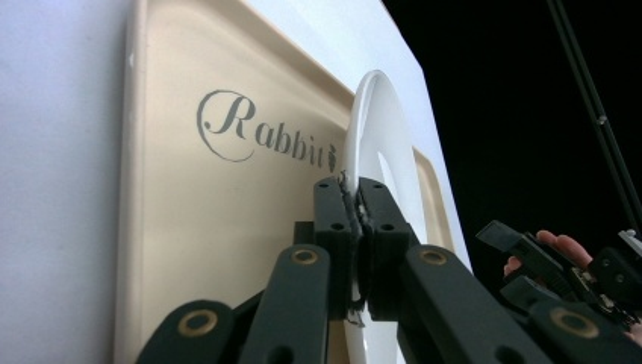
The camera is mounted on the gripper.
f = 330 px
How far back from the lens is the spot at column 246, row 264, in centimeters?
12.7

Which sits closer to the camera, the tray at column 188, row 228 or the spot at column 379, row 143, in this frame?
tray

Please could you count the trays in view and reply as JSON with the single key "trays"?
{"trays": 1}

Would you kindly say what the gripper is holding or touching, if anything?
The gripper is holding a smooth white dish by its rim.

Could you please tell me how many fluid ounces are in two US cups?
There are 16 US fluid ounces in two US cups.

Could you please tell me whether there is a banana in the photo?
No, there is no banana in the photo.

